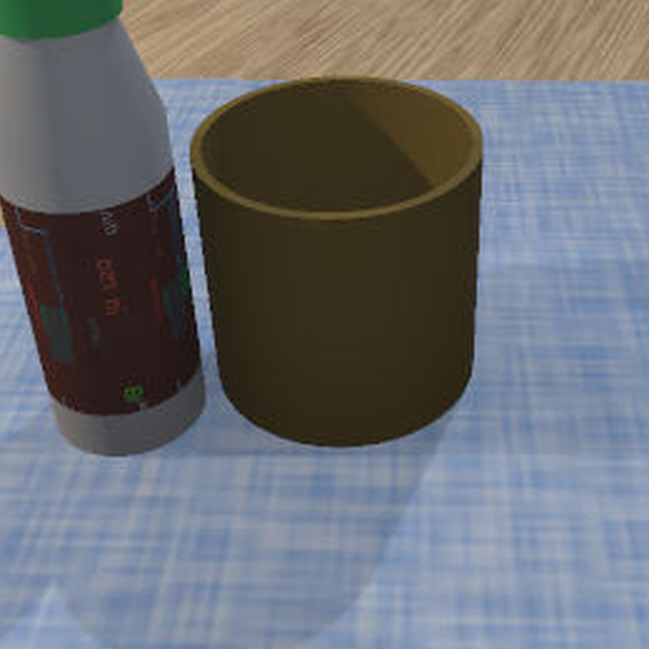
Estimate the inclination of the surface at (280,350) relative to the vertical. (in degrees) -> around 0°
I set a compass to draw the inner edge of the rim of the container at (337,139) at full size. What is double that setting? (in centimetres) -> around 7 centimetres
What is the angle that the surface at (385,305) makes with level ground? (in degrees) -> around 90°
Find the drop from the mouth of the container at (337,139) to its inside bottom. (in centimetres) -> around 7 centimetres
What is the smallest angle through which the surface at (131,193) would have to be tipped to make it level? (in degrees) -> around 89°
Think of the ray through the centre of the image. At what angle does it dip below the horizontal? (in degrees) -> around 39°
